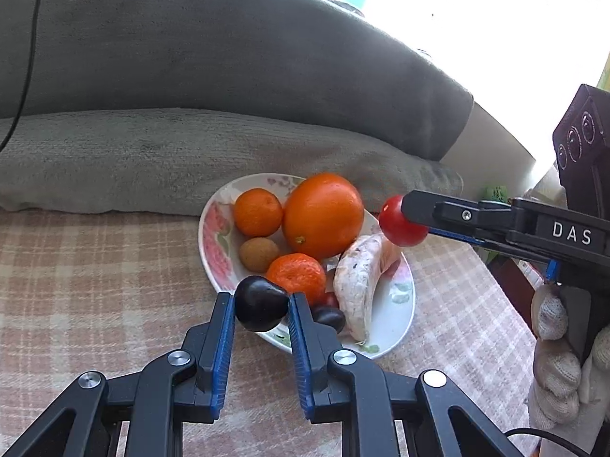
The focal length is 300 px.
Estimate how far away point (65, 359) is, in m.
0.13
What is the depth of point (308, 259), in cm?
19.1
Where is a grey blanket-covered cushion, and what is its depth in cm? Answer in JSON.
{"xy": [170, 72], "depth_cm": 20.1}
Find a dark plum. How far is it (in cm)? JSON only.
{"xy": [260, 303], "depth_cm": 12.1}
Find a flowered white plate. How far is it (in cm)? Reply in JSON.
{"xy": [215, 236], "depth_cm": 20.0}
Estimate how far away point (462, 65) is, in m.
1.18
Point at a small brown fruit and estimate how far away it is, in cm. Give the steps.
Location: (259, 253)
Endpoints: (245, 267), (270, 239)
Size in pixels = sqrt((270 - 245)^2 + (267 - 239)^2) = 38 px
Actual size ≈ 2.7 cm
Depth = focal length * actual size / size in pixels = 300 * 2.7 / 38 = 21.3 cm
